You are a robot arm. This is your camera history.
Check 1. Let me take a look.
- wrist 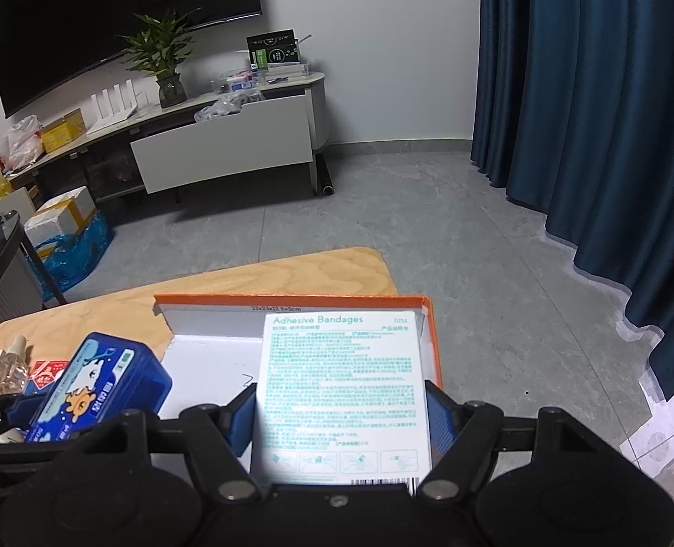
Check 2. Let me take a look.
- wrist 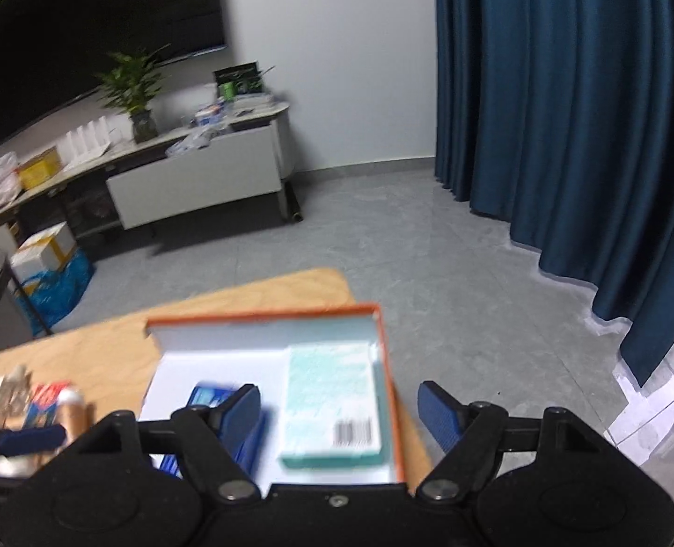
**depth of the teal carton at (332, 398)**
I'd say 0.239 m.

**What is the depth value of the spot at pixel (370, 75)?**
I'd estimate 1.413 m.

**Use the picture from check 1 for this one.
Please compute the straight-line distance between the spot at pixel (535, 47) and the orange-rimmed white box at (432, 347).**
Approximately 1.182 m.

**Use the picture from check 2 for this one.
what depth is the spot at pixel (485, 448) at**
Its depth is about 0.066 m.

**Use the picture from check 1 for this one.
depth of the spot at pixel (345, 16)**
Close to 1.175 m.

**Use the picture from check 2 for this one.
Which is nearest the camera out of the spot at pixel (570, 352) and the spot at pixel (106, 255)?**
The spot at pixel (570, 352), it seems.

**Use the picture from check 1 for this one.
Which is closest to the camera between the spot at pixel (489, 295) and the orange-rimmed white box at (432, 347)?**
Closer: the orange-rimmed white box at (432, 347)

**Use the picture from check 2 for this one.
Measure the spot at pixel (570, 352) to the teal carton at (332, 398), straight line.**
Somewhere around 0.789 m.

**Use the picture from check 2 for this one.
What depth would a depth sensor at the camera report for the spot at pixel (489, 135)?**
It's about 1.135 m away.

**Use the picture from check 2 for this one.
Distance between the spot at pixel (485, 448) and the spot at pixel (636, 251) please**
My estimate is 0.948 m.

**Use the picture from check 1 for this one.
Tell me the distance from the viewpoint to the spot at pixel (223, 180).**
Close to 1.524 m.

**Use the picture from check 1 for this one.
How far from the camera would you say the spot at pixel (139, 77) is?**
About 1.180 m from the camera.

